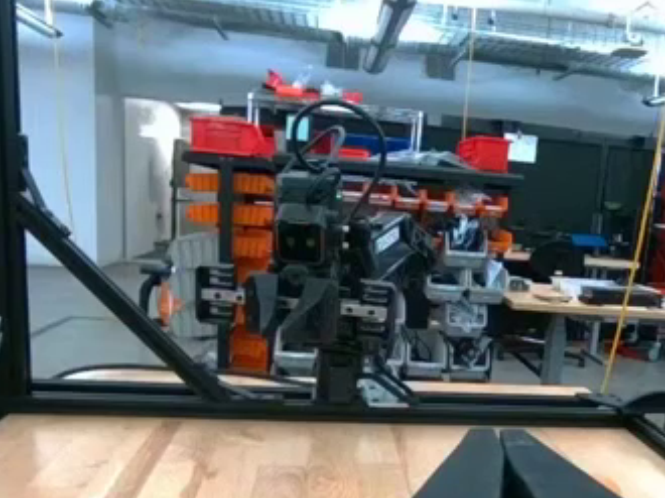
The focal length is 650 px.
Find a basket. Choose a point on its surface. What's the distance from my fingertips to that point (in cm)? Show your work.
Where the fingertips would meet: at (492, 448), depth ≈ 10.9 cm
Basket: at (482, 150), depth ≈ 223.9 cm
Forward = object depth - fingertip depth = 223.9 - 10.9 = 213.0 cm
Right of the fingertips ≈ 17.3 cm
Down from the fingertips ≈ -67.1 cm
Straight-line distance = √(forward² + right² + down²) = √(213.0² + 17.3² + (-67.1)²) = 224.0 cm
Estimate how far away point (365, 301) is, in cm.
69.9
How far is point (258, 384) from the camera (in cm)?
80.9
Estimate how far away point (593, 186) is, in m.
4.004
